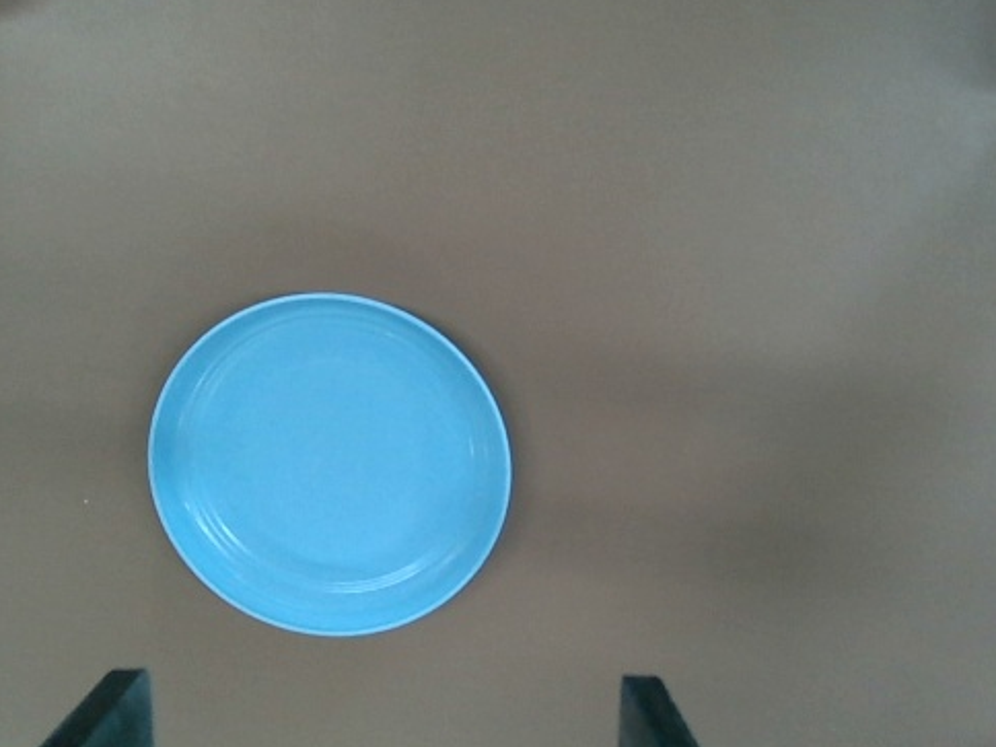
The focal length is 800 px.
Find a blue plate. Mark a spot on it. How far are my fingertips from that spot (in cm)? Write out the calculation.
Where the fingertips would meet: pixel (392, 694), depth ≈ 16.4 cm
Blue plate: pixel (328, 447), depth ≈ 45.3 cm
Forward = object depth − fingertip depth = 45.3 − 16.4 = 28.9 cm
Right of the fingertips ≈ -5.6 cm
Down from the fingertips ≈ -3.5 cm
Total distance = √(forward² + right² + down²) = √(28.9² + (-5.6)² + (-3.5)²) = 29.6 cm
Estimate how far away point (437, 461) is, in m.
0.45
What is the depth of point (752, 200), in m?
0.41
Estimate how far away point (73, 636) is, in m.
0.49
